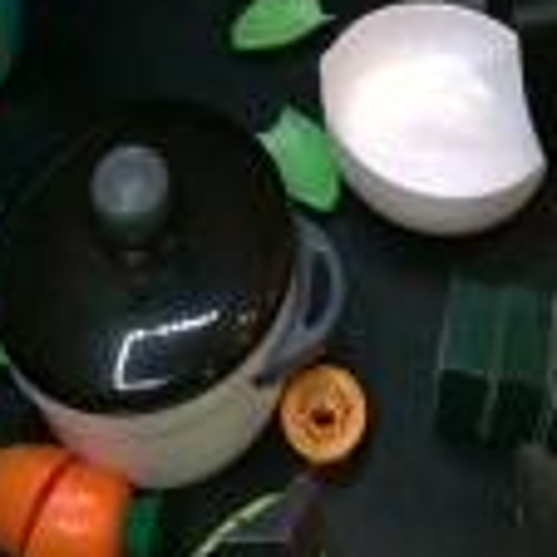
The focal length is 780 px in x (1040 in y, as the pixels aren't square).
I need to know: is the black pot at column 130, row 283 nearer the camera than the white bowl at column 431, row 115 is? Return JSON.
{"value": true}
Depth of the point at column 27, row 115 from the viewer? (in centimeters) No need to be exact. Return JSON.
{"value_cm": 43}
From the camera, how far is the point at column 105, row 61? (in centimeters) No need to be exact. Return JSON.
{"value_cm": 45}
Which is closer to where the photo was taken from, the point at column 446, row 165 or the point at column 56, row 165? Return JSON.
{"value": "point at column 56, row 165"}
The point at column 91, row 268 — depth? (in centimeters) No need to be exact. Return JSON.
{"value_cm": 28}
